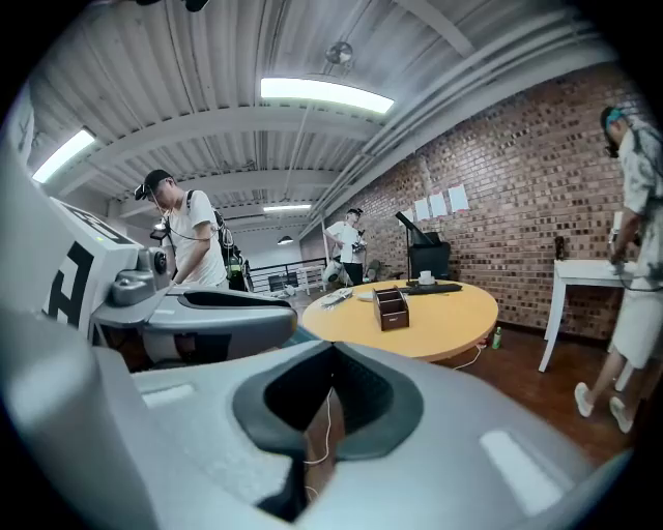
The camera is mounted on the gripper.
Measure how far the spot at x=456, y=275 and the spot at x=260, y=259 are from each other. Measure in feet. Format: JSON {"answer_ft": 18}
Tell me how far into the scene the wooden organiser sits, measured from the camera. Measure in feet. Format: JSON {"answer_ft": 2}
